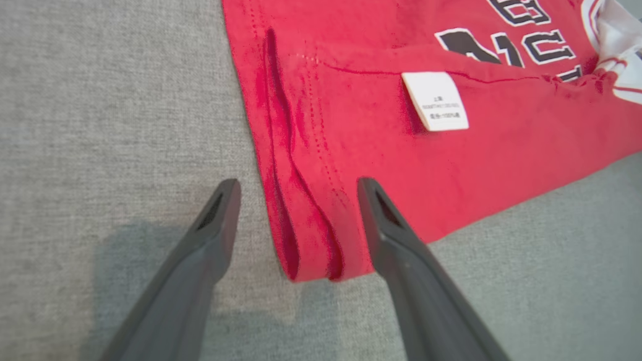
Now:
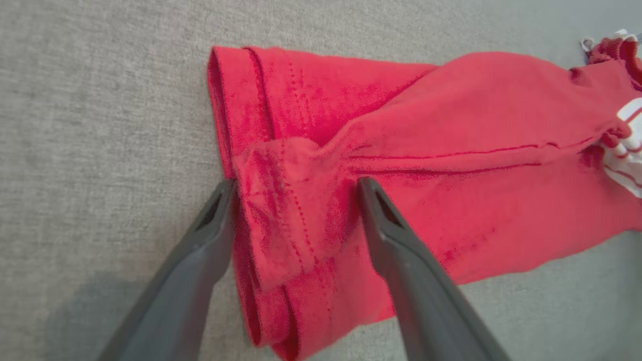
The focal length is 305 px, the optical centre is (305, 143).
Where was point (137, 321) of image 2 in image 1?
on the gripper
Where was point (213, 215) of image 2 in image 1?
on the gripper
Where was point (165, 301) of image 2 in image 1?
on the gripper
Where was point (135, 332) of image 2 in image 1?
on the gripper
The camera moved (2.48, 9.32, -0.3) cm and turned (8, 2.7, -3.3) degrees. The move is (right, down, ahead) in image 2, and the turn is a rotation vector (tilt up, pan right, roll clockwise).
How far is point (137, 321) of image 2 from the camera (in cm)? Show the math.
Same point in image 1: it moves with the camera, so can't triangulate
Depth ~ 5.7 cm
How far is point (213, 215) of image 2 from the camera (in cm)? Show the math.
Same point in image 1: it moves with the camera, so can't triangulate
Depth ~ 8.6 cm
